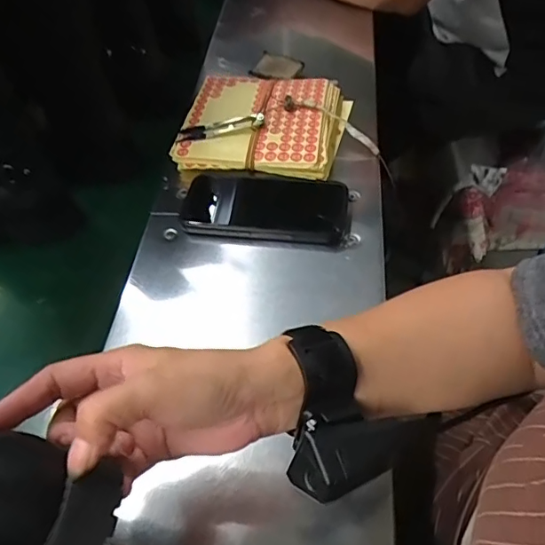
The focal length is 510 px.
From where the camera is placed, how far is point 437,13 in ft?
3.028

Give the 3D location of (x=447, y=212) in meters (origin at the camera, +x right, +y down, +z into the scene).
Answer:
(0.416, -0.142, 1.213)

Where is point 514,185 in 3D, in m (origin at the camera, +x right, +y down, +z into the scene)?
(0.544, -0.195, 1.150)

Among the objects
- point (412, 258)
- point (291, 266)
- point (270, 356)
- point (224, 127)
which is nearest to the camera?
point (270, 356)

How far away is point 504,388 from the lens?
361mm

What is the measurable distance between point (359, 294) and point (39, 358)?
0.302 meters

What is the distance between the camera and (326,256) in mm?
495

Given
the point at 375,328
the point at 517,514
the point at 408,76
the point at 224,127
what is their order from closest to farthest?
1. the point at 517,514
2. the point at 375,328
3. the point at 224,127
4. the point at 408,76

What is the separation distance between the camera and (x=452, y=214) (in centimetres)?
121.1

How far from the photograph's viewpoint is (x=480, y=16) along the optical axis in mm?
812

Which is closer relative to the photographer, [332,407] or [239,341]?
[332,407]

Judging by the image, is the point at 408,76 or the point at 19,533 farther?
the point at 408,76

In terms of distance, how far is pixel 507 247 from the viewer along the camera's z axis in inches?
51.78

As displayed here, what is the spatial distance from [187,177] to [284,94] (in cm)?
15.4

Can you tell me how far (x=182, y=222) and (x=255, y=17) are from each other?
46.8 cm

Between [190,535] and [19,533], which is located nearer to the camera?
[19,533]

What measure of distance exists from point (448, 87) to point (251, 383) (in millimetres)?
944

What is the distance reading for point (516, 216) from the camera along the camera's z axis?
124.2cm

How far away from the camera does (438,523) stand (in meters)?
0.409

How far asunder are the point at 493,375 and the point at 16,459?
29.1 cm

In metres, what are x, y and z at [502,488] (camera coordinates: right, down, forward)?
(0.103, 0.097, 0.229)

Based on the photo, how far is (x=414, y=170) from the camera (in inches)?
52.37

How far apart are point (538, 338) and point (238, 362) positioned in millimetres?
185
